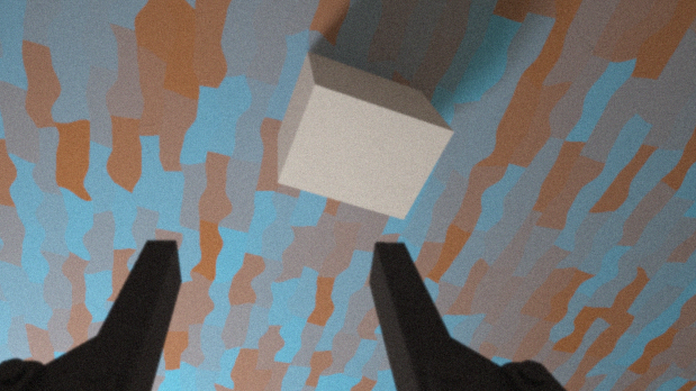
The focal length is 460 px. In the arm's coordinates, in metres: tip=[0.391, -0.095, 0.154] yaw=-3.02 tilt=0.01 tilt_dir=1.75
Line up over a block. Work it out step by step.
Block: pixel (359, 137)
Going straight down, the gripper lands at: (277, 123)
Offset right in the image ~ 0.029 m
Offset up in the image ~ 0.013 m (measured in the arm's xy plane; from this camera angle, the point appears below the landing spot)
Image right, in the arm's axes = (cos(yaw), sin(yaw)) = (cos(-3.02), sin(-3.02)) = (-0.993, -0.121)
Image up, in the arm's axes = (-sin(yaw), cos(yaw)) = (0.121, -0.993)
Move = offset right * image right + offset up * image up = 0.029 * (-0.993, -0.121) + 0.013 * (0.121, -0.993) = (-0.027, -0.016) m
New position = tip + move = (0.391, -0.095) + (-0.027, -0.016) = (0.364, -0.111) m
Length of the move = sqrt((-0.027)**2 + (-0.016)**2) = 0.031 m
Lined up to begin with (within 0.02 m)? 0.031 >= 0.02, so no
